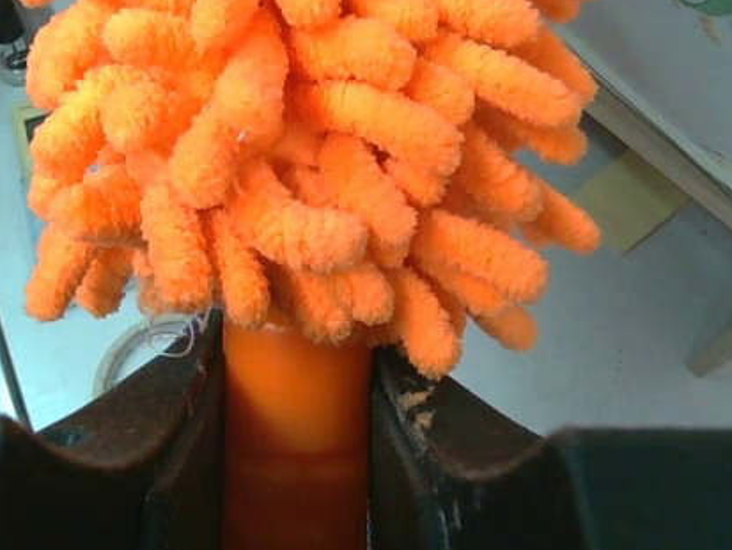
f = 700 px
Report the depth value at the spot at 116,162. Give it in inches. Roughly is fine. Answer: 4
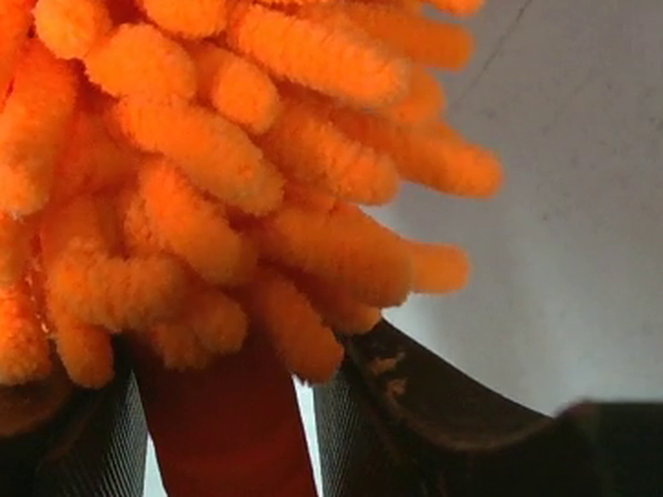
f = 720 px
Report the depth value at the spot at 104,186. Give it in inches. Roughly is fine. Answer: 4
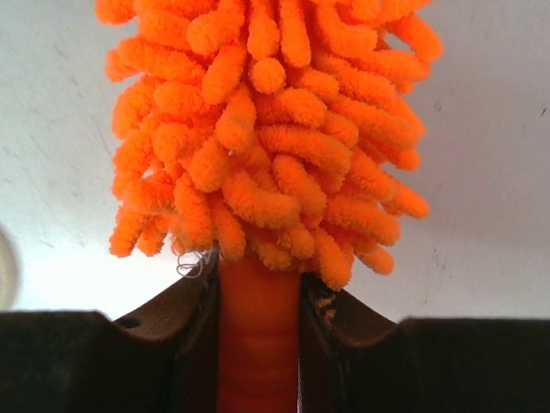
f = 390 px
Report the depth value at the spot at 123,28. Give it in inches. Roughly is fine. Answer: 9
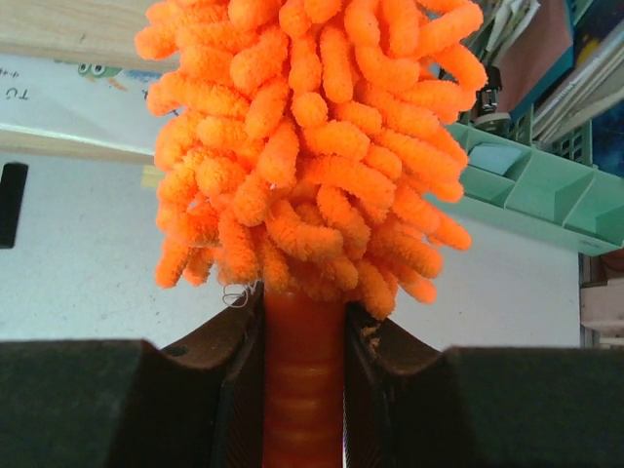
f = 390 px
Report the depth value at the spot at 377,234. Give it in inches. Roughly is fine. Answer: 4
